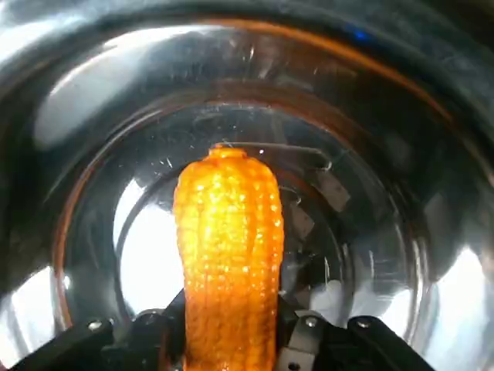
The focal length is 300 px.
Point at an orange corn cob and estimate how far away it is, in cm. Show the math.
Position in the image: (227, 206)
Opposite edges: (183, 263), (281, 257)
Size in the image = √((281 - 183)² + (263 - 257)²) = 98 px
Physical size ≈ 3.9 cm
Distance from the camera = focal length · physical size / size in the image = 300 · 3.9 / 98 = 11.9 cm
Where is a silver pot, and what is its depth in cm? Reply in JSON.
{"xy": [363, 100], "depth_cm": 15.6}
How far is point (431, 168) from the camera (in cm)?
15.6
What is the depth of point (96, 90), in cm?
14.7
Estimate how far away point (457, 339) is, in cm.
14.5
